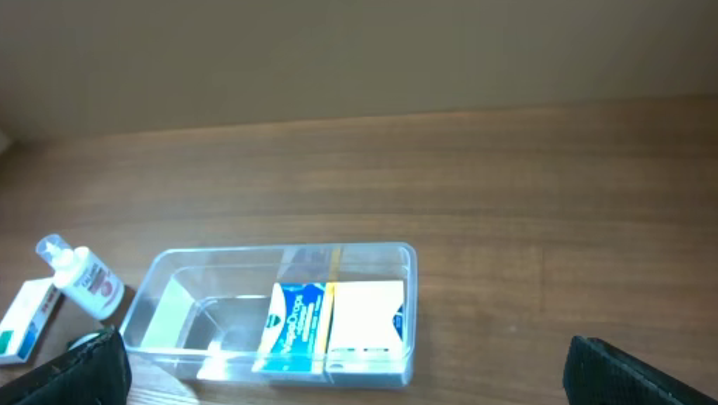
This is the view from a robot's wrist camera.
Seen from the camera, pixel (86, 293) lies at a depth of 59.1 centimeters.
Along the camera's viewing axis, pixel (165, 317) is 55.4 centimeters out.
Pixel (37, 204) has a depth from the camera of 85.1 centimeters.
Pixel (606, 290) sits 51.7 centimeters from the camera.
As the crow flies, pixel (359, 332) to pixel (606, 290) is 28.4 centimeters.
